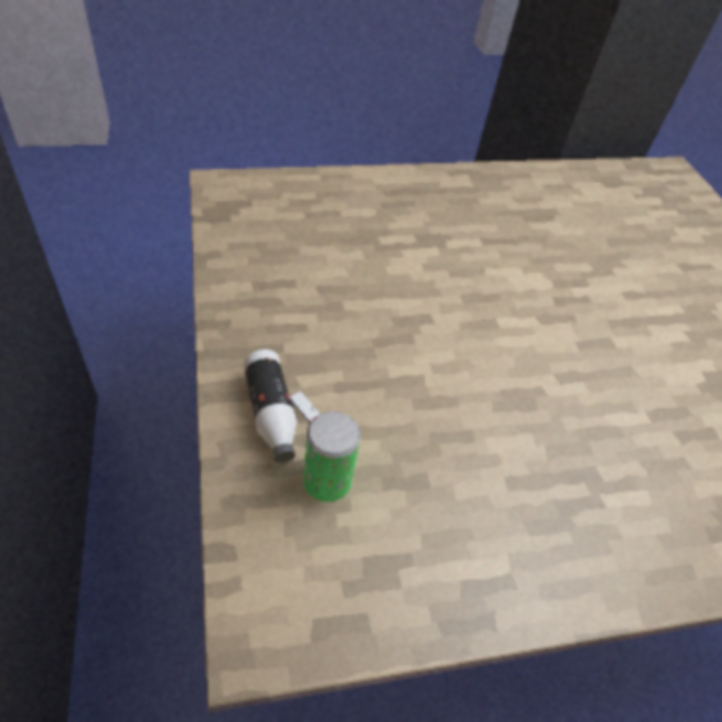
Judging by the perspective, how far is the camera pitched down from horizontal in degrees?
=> 50°
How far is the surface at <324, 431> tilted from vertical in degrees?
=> 90°
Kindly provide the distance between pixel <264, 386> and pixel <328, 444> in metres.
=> 0.174 metres
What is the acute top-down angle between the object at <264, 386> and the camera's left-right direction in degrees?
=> 73°
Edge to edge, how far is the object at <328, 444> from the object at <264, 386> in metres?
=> 0.017 metres
